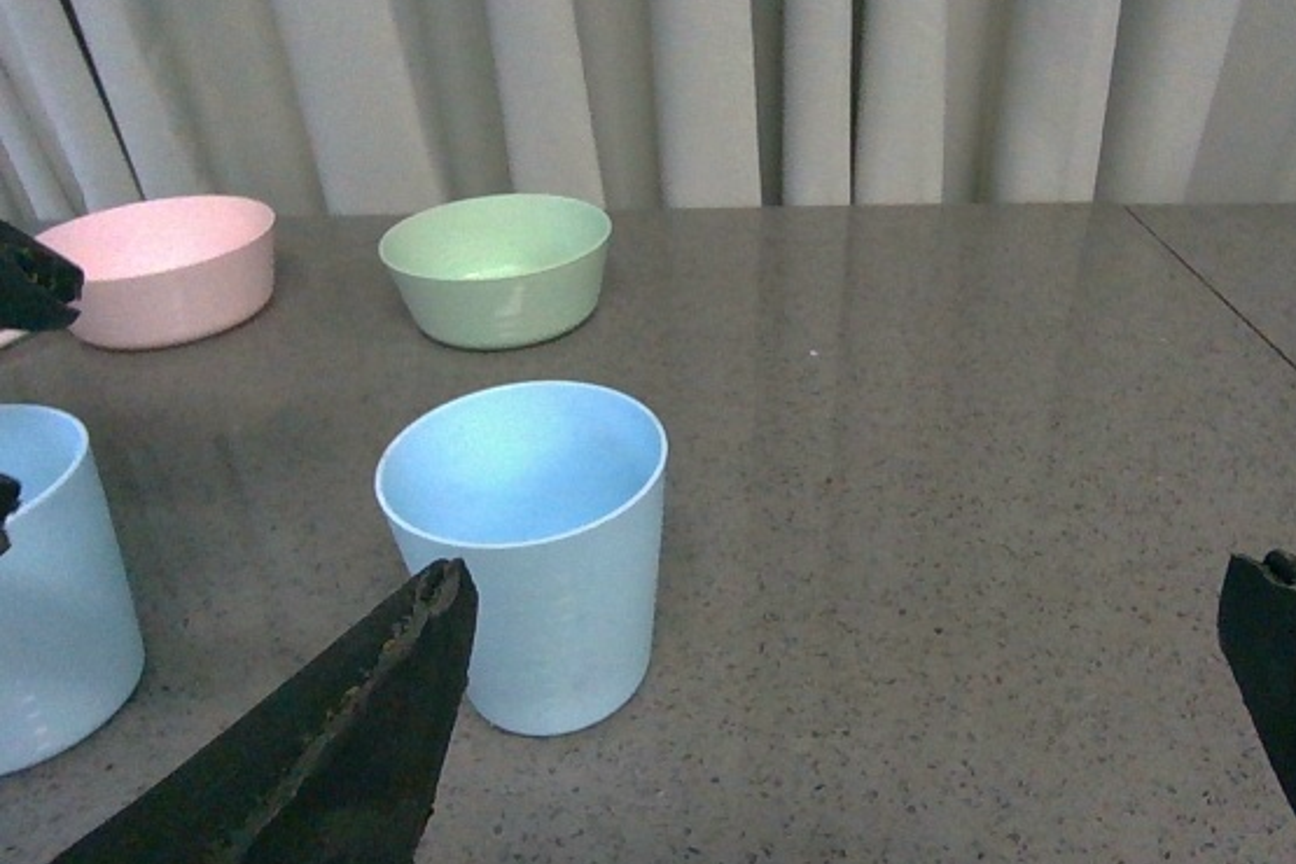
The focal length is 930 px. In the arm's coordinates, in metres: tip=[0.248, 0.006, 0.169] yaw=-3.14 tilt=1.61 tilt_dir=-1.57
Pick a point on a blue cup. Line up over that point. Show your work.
Blue cup: pixel (526, 545)
Spot straight below the gripper: below the image
Offset right in the image: about -0.062 m
Offset up in the image: about 0.095 m
Image right, in the arm's axes = (cos(yaw), sin(yaw)) = (cos(-3.14), sin(-3.14)) = (-1.000, -0.002)
Image up, in the arm's axes = (-sin(yaw), cos(yaw)) = (0.002, -1.000)
Move = offset right * image right + offset up * image up = -0.062 * (-1.000, -0.002) + 0.095 * (0.002, -1.000) = (0.062, -0.095) m
New position = tip + move = (0.248, 0.006) + (0.062, -0.095) = (0.310, -0.089) m
Distance to move = sqrt(0.062^2 + (-0.095)^2) = 0.113 m
Already lined up (within 0.02 m)? 0.113 >= 0.02, so no
